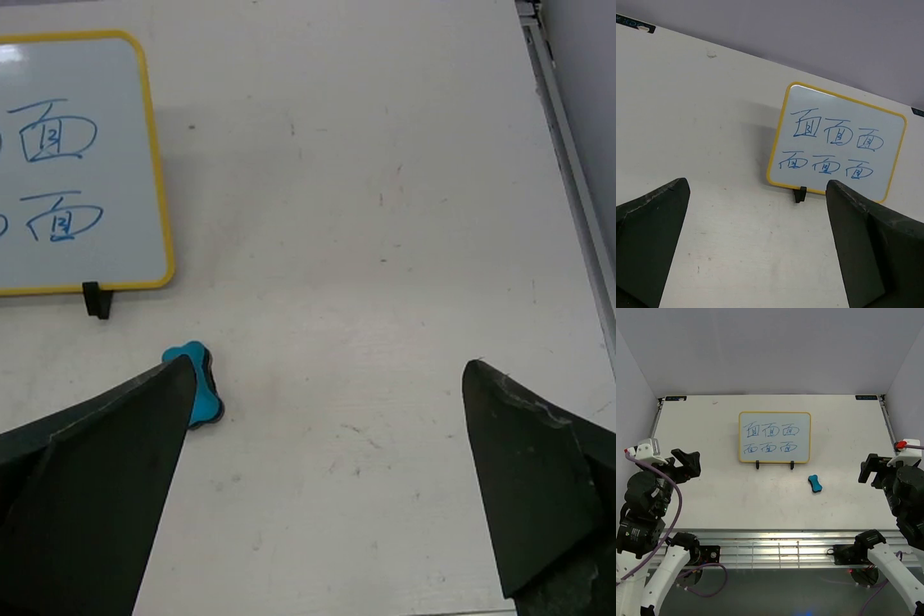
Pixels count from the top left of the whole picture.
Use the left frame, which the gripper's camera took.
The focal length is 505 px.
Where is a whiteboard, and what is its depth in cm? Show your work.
Position in the image: (40, 168)
Edges: (43, 34), (57, 293)
Apparent size = sqrt((57 - 43)**2 + (293 - 34)**2) = 259 px
Physical size ~ 21.3 cm
Distance from the camera = focal length * physical size / apparent size = 505 * 21.3 / 259 = 41.5 cm
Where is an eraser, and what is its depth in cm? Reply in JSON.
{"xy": [205, 407], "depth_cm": 41.5}
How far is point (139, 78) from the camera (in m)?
0.40
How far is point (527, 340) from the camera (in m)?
0.45
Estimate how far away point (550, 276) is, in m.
0.47
